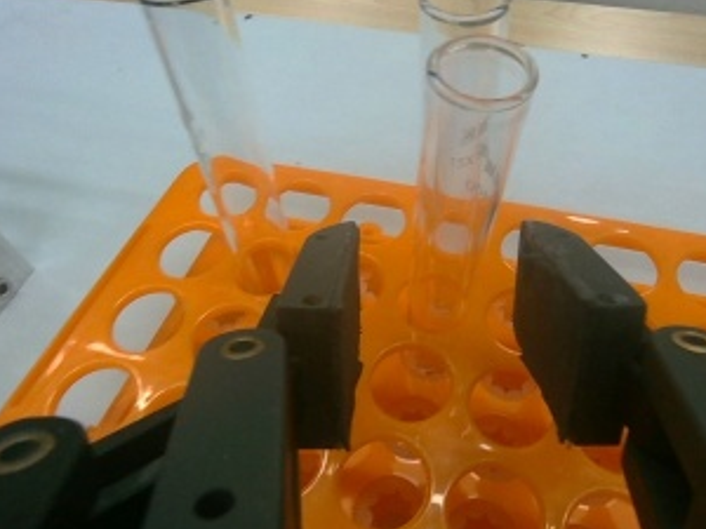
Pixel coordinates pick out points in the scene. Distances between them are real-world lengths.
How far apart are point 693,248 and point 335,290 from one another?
10.6cm

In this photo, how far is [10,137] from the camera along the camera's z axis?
268 mm

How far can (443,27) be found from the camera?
83 millimetres

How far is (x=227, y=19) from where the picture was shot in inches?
3.76

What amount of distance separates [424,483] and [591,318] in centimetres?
5.2

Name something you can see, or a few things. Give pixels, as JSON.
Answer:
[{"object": "upright glass tube", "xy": [469, 165]}]

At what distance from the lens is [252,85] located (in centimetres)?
27.8

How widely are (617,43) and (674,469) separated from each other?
0.324 meters

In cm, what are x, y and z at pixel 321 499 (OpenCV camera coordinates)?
(-0.6, 4.7, 10.2)

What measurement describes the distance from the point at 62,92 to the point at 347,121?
15.7 centimetres

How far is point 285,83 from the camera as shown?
0.906ft

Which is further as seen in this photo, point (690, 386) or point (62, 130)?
point (62, 130)

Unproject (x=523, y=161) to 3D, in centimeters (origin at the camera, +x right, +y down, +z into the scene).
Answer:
(7.7, -4.6, 22.3)

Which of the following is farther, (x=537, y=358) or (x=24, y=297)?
(x=24, y=297)

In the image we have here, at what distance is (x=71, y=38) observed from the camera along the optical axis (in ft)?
1.065

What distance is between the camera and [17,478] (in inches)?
2.19

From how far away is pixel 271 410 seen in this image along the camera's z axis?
6.2 cm

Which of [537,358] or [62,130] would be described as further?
[62,130]
